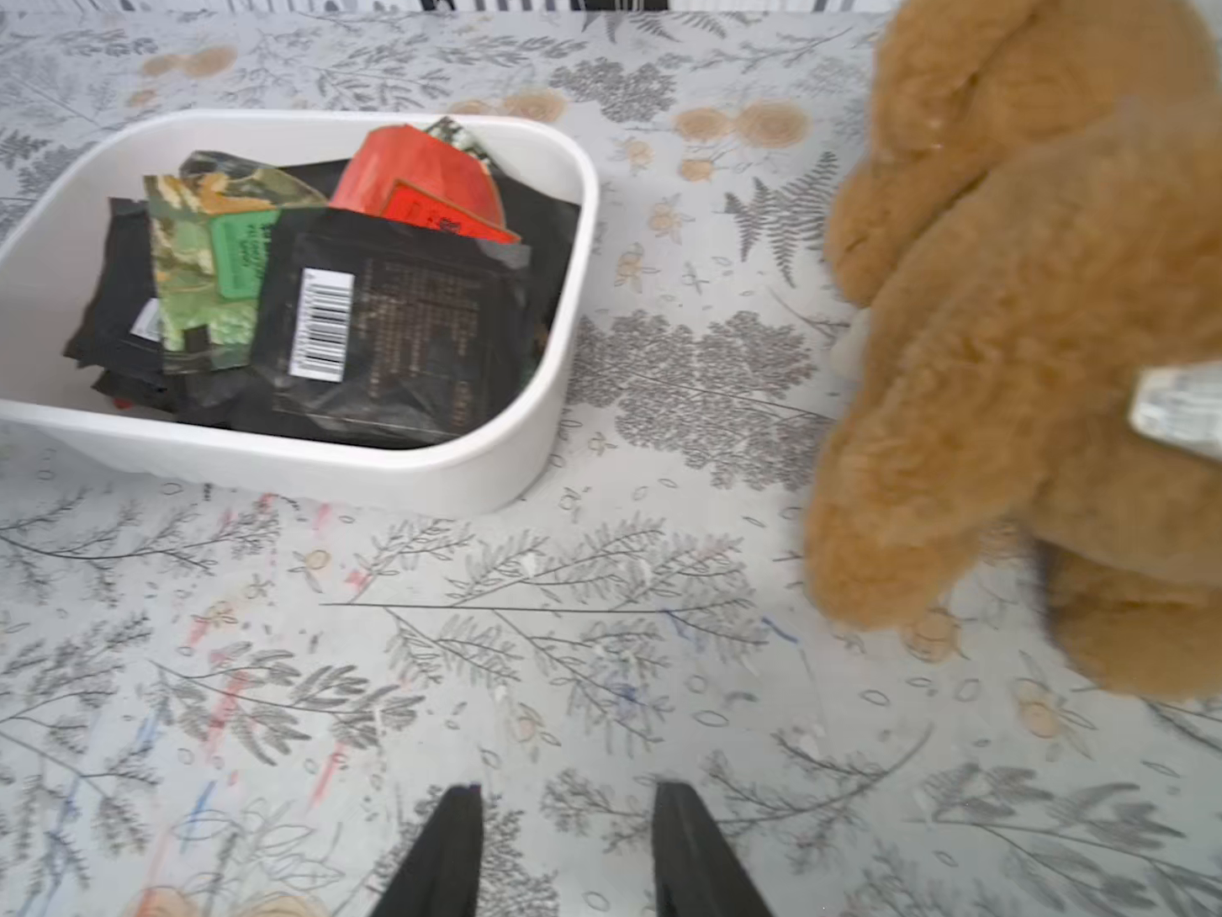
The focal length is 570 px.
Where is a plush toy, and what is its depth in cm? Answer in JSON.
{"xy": [1171, 237], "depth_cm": 10.5}
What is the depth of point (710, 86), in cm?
35.4
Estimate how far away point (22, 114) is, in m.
0.41
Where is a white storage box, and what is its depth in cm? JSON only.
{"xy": [22, 381], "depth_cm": 23.4}
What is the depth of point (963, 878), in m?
0.17
